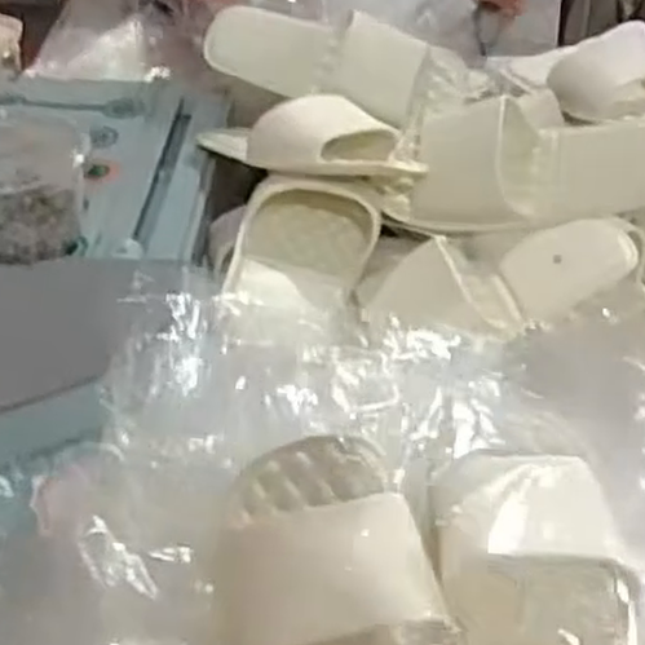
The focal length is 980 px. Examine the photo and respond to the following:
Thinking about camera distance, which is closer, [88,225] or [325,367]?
[325,367]

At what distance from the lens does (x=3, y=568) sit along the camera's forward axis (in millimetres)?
535

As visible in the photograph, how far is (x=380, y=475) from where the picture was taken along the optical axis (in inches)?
20.37

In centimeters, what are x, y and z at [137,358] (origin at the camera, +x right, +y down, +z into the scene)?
(-9.6, 1.8, 51.7)

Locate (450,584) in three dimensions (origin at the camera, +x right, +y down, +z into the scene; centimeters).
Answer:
(6.1, 12.4, 47.9)

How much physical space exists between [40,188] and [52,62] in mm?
421

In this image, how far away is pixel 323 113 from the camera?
0.719 metres

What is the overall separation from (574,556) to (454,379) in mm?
124

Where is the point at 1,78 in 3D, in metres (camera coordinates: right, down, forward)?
(-0.294, -0.225, 0.891)

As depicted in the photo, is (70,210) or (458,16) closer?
(70,210)

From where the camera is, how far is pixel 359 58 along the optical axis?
0.764 metres

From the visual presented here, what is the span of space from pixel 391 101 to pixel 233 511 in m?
0.384

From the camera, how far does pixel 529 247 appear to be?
2.215 feet

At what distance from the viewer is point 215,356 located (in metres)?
0.526

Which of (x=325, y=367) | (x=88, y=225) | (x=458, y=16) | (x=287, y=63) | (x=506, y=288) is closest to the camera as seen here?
(x=325, y=367)

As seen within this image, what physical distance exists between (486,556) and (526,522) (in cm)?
2.6

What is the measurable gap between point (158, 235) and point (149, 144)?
13.9cm

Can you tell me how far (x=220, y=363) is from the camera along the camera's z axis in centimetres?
52.7

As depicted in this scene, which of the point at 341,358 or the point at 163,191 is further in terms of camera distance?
the point at 163,191

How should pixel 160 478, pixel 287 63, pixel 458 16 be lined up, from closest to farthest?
pixel 160 478 → pixel 287 63 → pixel 458 16

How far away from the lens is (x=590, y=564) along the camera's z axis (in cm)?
47.5

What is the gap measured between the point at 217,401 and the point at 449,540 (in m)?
0.138

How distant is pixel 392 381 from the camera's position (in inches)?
21.68
